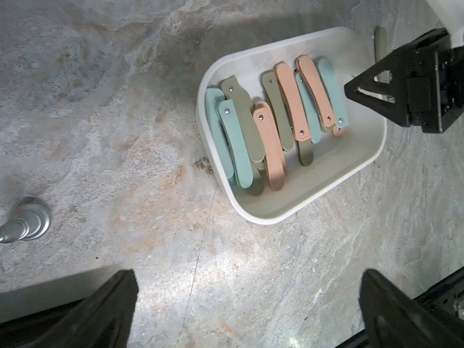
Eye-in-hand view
(1) Find the left/right offset of the white storage box at pixel column 343, row 153 relative to the tips of the gripper.
A) 141 millimetres right
B) 141 millimetres left
Solution: A
(2) How far from the camera would you say the white storage box at pixel column 343, row 153 is?
A) 328 millimetres
B) 155 millimetres
C) 695 millimetres
D) 73 millimetres
Solution: A
